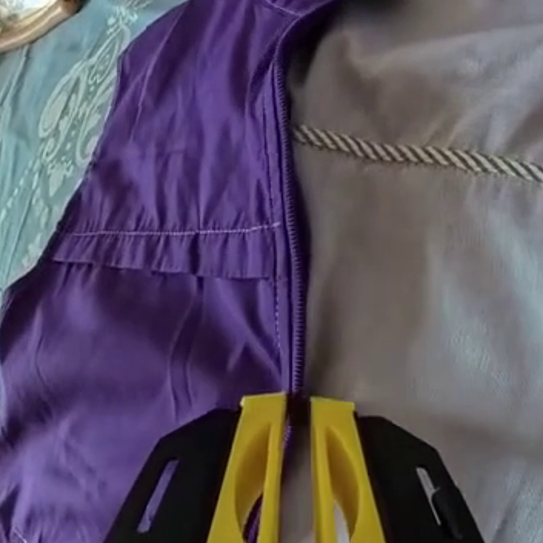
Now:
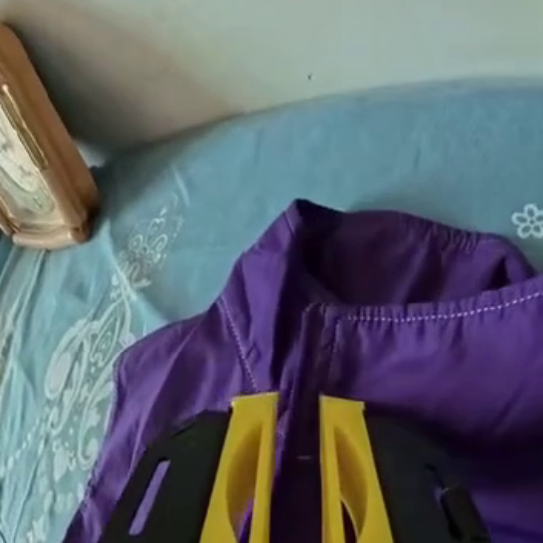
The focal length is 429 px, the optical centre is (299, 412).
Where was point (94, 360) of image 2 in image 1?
[92, 82]
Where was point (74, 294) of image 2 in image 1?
[66, 51]
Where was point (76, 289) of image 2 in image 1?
[67, 48]
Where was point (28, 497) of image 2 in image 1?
[22, 229]
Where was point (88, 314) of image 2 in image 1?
[83, 56]
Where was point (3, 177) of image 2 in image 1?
out of view
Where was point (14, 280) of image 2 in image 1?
out of view
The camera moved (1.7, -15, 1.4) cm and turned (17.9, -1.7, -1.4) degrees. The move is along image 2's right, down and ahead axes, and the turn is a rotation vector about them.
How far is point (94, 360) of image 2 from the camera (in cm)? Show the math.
Match in image 1: (92, 82)
Lens distortion: too large to triangulate
Depth ~ 37.0 cm
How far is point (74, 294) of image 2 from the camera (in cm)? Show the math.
Match in image 1: (66, 51)
Lens distortion: too large to triangulate
Depth ~ 44.4 cm
